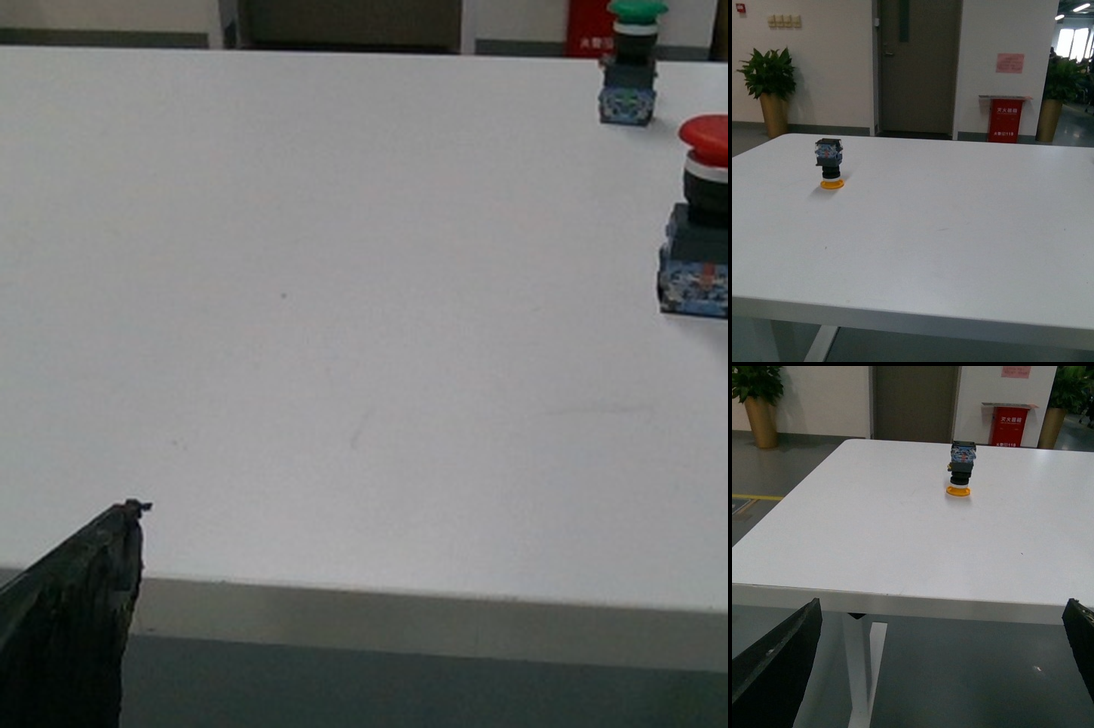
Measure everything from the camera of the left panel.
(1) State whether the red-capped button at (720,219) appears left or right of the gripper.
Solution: Right
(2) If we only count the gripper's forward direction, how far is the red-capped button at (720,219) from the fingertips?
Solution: 9.9 inches
